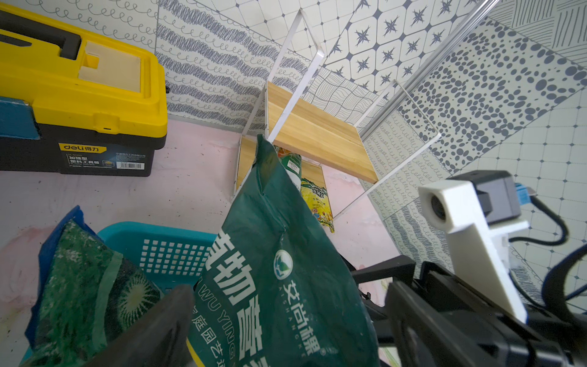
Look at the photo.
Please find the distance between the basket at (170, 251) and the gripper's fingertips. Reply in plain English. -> That's about 285 mm.
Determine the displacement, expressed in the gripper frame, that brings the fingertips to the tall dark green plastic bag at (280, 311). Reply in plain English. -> Roughly 6 mm to the left, 44 mm down and 21 mm forward.
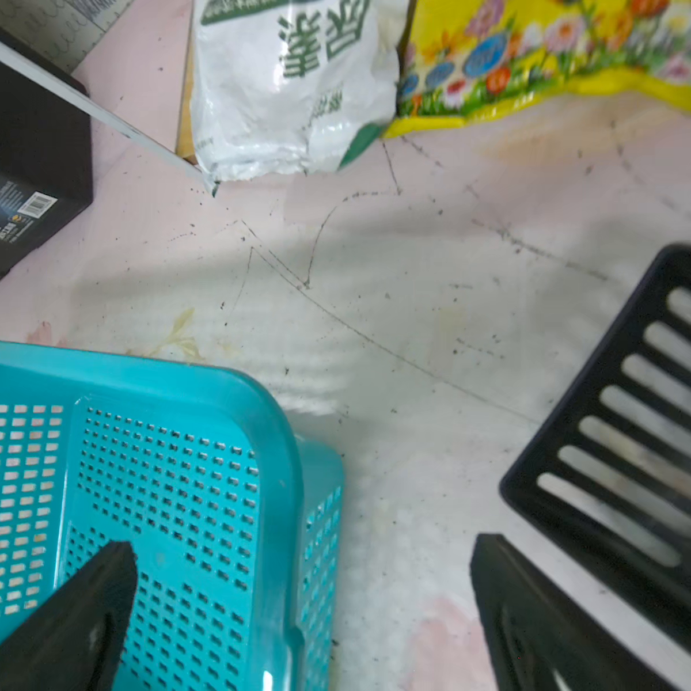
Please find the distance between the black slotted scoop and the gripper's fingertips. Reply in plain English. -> That's about 137 mm.
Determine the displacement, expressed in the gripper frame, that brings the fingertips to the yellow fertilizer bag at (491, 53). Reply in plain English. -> Roughly 61 mm to the right, 109 mm up and 89 mm forward.
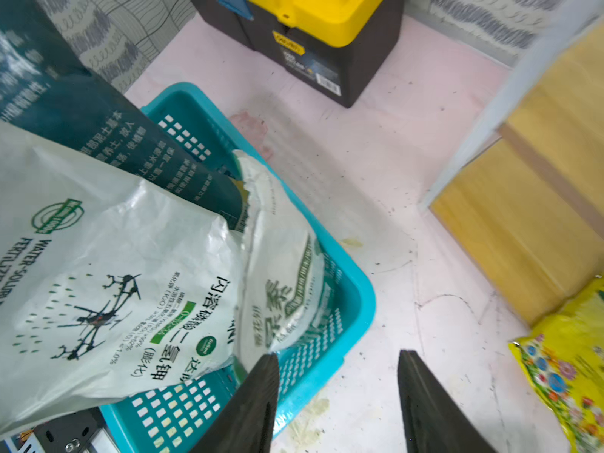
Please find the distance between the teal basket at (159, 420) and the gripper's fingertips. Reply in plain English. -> That's about 279 mm.
